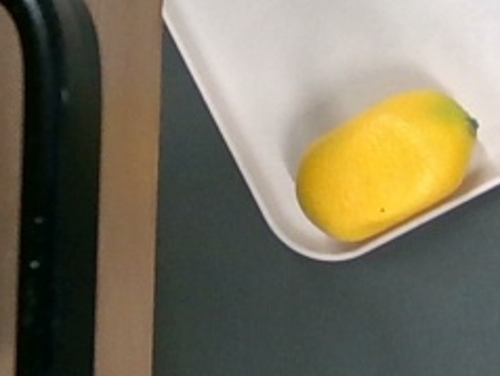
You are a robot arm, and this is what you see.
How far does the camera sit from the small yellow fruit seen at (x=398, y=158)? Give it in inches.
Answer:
13
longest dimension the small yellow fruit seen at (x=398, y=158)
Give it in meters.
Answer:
0.08
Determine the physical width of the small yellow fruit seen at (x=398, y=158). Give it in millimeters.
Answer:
48
